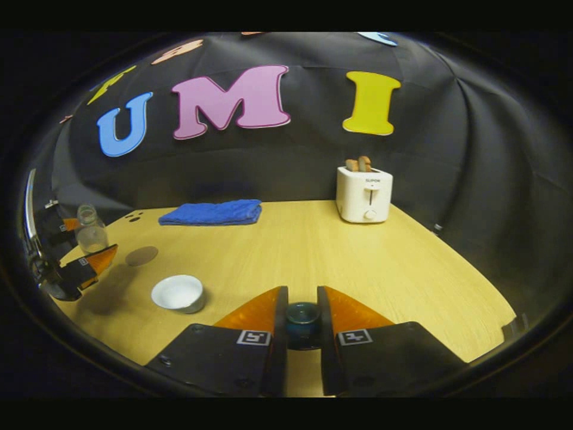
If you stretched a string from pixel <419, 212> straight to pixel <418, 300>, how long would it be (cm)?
Approximately 55 centimeters
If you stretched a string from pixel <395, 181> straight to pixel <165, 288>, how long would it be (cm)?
Approximately 69 centimeters
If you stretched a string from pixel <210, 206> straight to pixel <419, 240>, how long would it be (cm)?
Approximately 61 centimeters
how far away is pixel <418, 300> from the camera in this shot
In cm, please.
Approximately 17 centimeters
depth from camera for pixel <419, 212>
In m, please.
Approximately 0.57 meters
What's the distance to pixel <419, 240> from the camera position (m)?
Approximately 0.32 meters
